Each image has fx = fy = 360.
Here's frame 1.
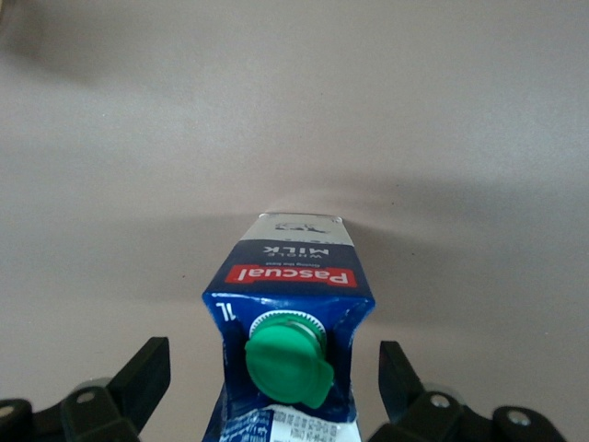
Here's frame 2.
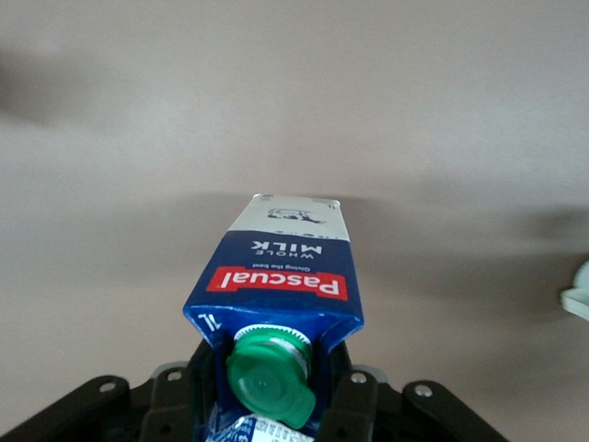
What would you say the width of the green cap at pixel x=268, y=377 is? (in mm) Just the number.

30

